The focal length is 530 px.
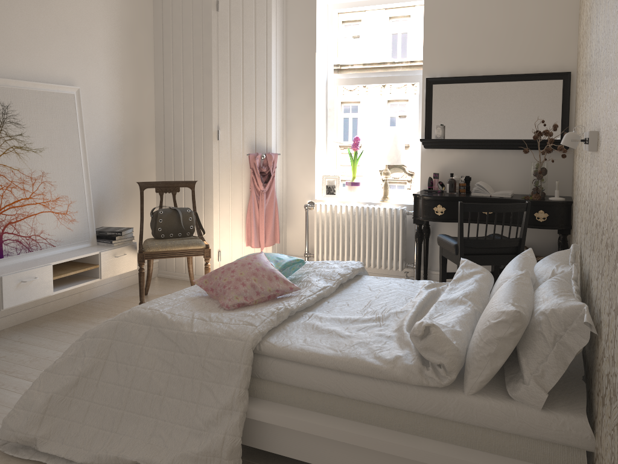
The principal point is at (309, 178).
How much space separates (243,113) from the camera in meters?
4.54

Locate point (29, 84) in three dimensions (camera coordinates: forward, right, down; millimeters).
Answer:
(3526, -1852, -622)

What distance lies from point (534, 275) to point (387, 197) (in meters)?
2.33

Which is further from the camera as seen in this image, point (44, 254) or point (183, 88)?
point (183, 88)

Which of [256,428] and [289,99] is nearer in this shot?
[256,428]

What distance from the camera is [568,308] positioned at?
160cm

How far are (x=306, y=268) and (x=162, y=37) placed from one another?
2703 millimetres

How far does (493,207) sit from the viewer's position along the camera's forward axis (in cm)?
325

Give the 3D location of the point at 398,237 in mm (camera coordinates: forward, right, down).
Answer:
(4392, 734, 490)

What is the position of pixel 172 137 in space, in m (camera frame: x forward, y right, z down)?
(4.63, -1.19, -0.35)

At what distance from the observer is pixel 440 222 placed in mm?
4358

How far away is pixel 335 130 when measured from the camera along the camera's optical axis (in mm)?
4958

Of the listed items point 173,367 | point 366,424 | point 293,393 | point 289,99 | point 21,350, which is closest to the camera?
point 366,424

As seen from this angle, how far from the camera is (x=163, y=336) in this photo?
2130 mm

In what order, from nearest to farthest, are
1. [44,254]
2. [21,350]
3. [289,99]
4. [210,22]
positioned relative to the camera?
[21,350] < [44,254] < [210,22] < [289,99]

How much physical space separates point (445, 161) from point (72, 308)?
120 inches

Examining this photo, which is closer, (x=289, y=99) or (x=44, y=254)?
(x=44, y=254)

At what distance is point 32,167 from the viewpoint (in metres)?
3.50

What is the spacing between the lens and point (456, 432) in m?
1.68

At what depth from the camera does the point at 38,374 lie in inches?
110

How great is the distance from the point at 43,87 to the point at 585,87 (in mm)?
3341

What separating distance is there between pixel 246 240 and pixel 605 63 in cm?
335

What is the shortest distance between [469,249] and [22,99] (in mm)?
3039
